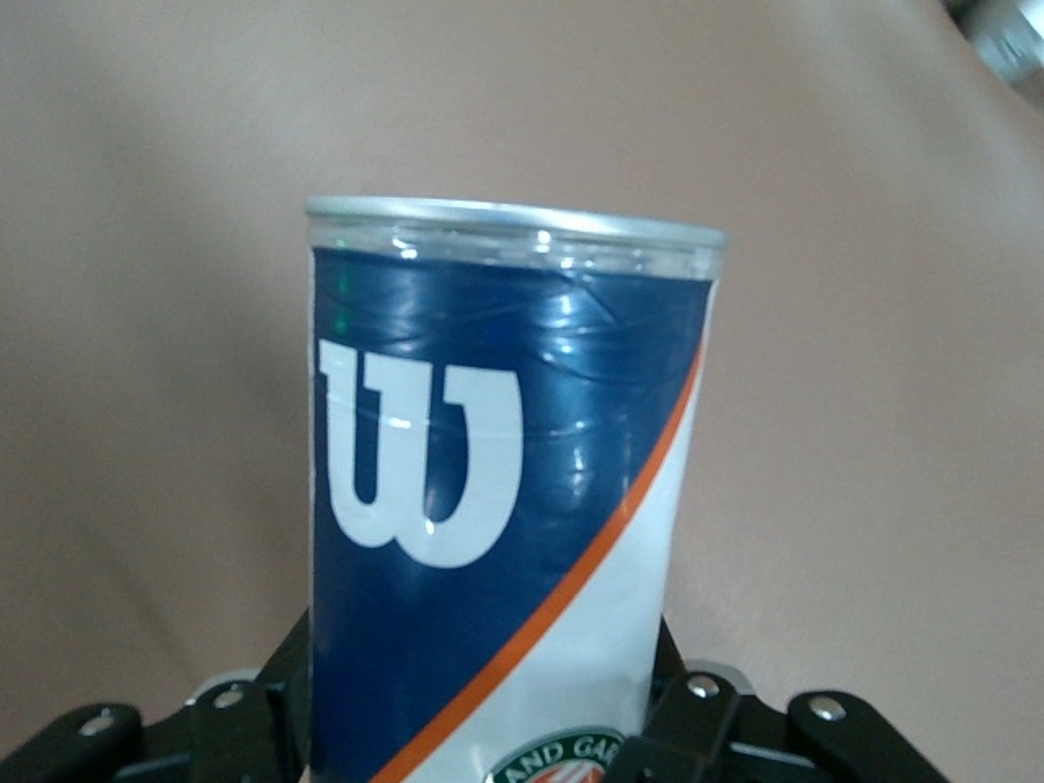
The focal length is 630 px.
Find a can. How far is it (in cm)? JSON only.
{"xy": [509, 349], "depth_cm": 8.8}
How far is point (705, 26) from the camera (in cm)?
33.7
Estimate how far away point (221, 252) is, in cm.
31.0
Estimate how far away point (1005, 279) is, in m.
0.321
